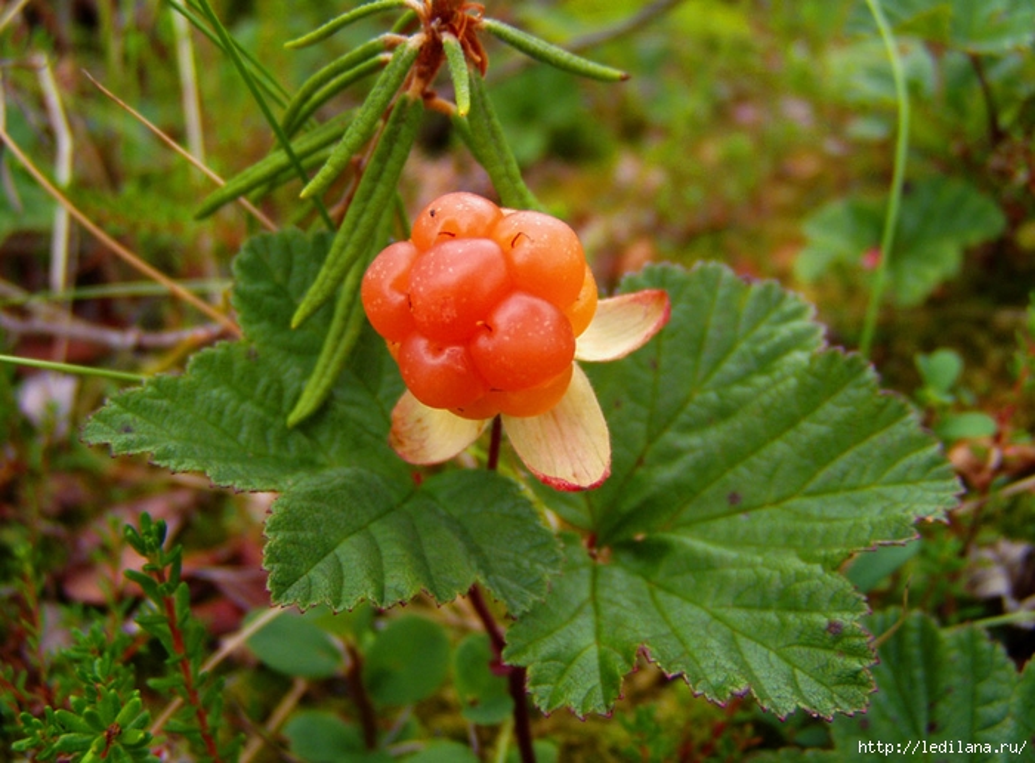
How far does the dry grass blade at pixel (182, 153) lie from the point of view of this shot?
11.9 centimetres

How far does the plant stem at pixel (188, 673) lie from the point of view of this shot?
10.5 centimetres

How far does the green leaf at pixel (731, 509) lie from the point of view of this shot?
11.5 centimetres

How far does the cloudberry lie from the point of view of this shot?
9.4 centimetres

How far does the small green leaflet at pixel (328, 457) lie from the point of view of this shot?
11.1 centimetres

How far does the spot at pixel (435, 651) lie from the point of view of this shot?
12.8 centimetres

